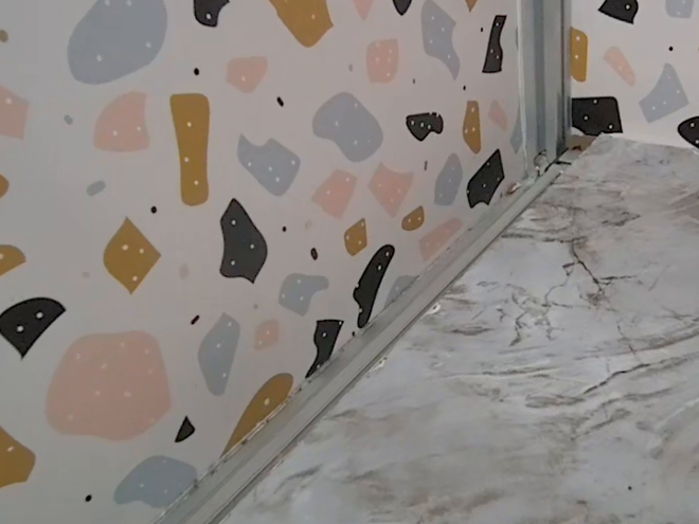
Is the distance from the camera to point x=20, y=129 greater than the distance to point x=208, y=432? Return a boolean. false
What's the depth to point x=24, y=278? 309 mm
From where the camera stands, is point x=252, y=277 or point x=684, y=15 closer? point x=252, y=277
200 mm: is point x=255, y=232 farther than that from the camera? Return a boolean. true
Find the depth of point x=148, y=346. 358 mm
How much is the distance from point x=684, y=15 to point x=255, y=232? 354 mm
